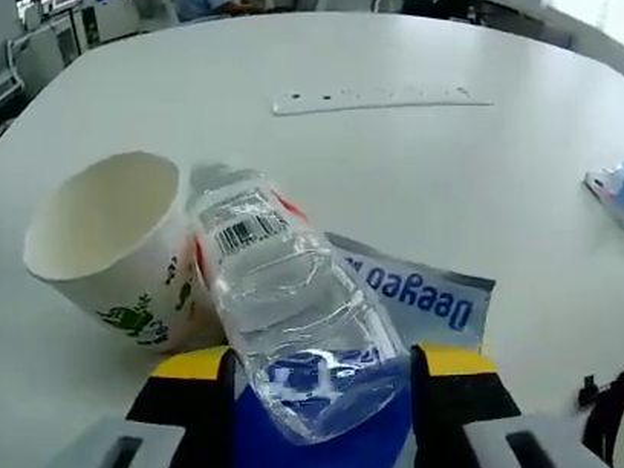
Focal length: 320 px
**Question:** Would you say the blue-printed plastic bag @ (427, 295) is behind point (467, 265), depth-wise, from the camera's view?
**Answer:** no

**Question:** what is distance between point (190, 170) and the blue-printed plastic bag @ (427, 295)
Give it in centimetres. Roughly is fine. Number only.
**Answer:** 20

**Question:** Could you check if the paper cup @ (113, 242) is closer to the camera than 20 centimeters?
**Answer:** yes

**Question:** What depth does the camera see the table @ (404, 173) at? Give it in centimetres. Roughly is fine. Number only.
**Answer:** 25

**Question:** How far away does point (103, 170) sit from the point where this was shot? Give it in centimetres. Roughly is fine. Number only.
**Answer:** 12

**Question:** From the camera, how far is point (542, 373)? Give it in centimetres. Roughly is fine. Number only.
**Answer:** 14

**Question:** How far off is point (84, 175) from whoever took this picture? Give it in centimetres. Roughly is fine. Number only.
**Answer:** 12

